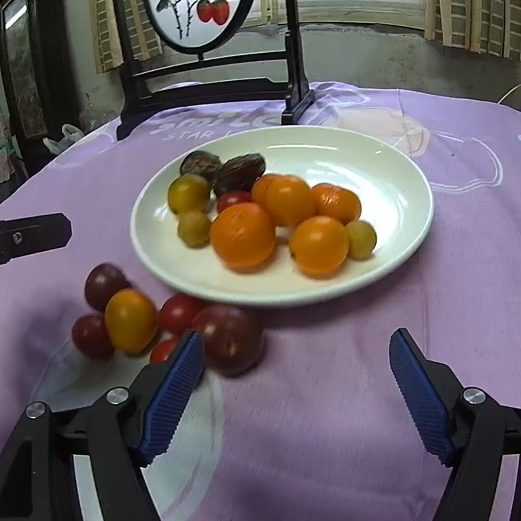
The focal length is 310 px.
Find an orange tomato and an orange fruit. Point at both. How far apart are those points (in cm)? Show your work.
Orange tomato: pixel (289, 203), depth ≈ 20.7 cm
Orange fruit: pixel (244, 230), depth ≈ 20.0 cm
Gap in the image plane ≈ 3.5 cm
Depth gap = 20.7 - 20.0 = 0.7 cm
Straight-line distance = √(gap in the image plane² + depth gap²) = √(3.5² + 0.7²) = 3.6 cm
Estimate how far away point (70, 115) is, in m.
1.188
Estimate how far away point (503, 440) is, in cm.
5.2
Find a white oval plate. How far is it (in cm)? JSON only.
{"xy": [392, 187], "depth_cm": 27.9}
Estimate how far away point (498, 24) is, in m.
0.561
